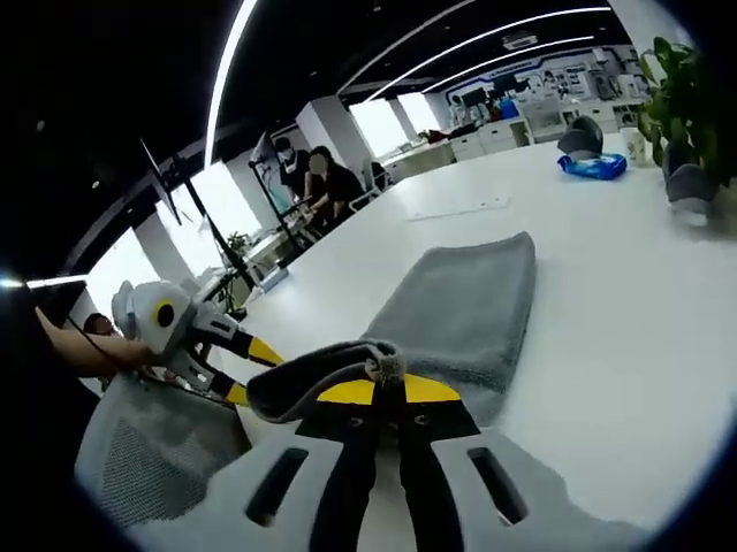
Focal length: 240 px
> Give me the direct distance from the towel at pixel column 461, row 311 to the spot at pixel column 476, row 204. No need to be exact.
34 cm
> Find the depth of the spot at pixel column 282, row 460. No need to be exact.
5 cm
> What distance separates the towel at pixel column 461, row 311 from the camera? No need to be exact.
25 cm
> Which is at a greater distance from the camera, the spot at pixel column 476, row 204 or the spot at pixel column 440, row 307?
The spot at pixel column 476, row 204
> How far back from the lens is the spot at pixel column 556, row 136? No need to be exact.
169 cm
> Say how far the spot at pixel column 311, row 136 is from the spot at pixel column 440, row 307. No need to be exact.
500 cm
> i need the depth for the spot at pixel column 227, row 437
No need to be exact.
21 cm
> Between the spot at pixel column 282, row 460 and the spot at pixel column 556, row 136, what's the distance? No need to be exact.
276 cm
